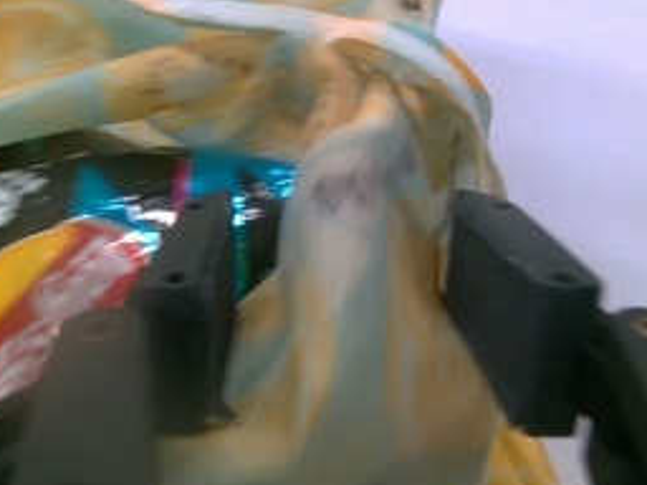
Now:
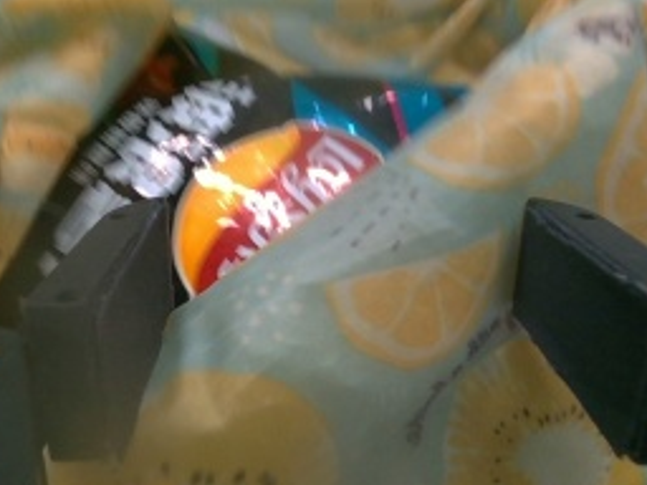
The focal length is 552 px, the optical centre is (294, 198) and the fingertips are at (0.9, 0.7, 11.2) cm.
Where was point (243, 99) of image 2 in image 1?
[31, 189]
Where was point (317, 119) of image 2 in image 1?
[95, 215]
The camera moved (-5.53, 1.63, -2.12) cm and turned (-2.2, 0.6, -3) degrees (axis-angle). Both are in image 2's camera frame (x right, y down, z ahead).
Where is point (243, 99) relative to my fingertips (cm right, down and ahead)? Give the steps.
Same point in image 1: (31, 189)
Lens distortion: small
Corrected for the turn = (31, 189) rotated by (2.2, -0.6, 3) degrees = (25, 154)
Parallax in x = 25 − 243 = -218 px
Pixels from centre = 25 − 294 = -269 px
Depth = (focal length × move right − pixels from centre × move ahead) ÷ parallax = (552 × (-5.53) − (-269) × (-2.12)) ÷ (-218) = (-3052.56 − 570.28) ÷ (-218) = -3622.84 ÷ (-218) = 16.6 cm
Right of the camera = (x − centre x) × depth ÷ focal length = (243 − 294) × 16.6 ÷ 552 = -1.5 cm
Down from the camera = (y − centre y) × depth ÷ focal length = (99 − 198) × 16.6 ÷ 552 = -3.0 cm
Offset = (right, down, depth) − fingertips = (-1.5, -3.0, 16.6) − (0.9, 0.7, 11.2) = (-2.4, -3.7, 5.4) cm
Between the fingers? no
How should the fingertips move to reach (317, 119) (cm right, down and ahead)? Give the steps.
Same point in image 1: (95, 215)
Lens distortion: small
Corrected for the turn = (95, 215) rotated by (2.2, -0.6, 3) degrees = (88, 183)
Parallax in x = 88 − 317 = -229 px
Pixels from centre = 88 − 294 = -206 px
Depth = (focal length × move right − pixels from centre × move ahead) ÷ parallax = (552 × (-5.53) − (-206) × (-2.12)) ÷ (-229) = (-3052.56 − 436.72) ÷ (-229) = -3489.28 ÷ (-229) = 15.2 cm
Right of the camera = (x − centre x) × depth ÷ focal length = (317 − 294) × 15.2 ÷ 552 = 0.6 cm
Down from the camera = (y − centre y) × depth ÷ focal length = (119 − 198) × 15.2 ÷ 552 = -2.2 cm
Offset = (right, down, depth) − fingertips = (0.6, -2.2, 15.2) − (0.9, 0.7, 11.2) = (-0.3, -2.9, 4.0) cm
Between the fingers? no
